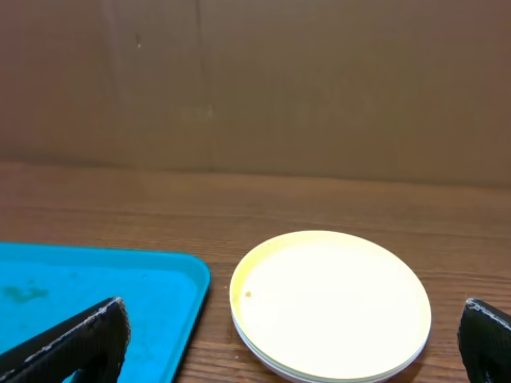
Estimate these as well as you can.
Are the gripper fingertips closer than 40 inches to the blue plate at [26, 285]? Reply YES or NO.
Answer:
YES
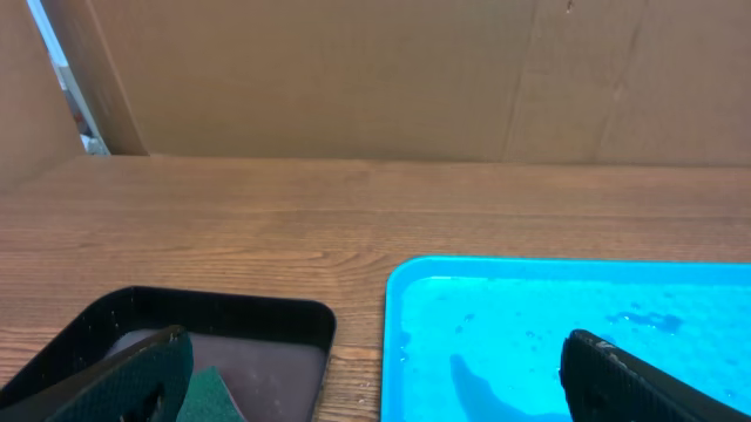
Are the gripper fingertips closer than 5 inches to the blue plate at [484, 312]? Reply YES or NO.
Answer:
NO
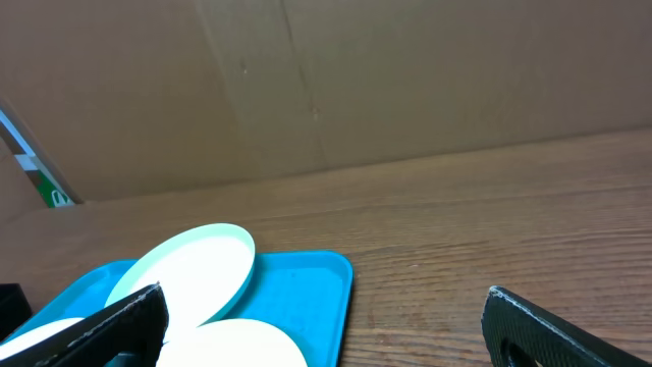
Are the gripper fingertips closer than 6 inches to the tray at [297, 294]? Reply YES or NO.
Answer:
NO
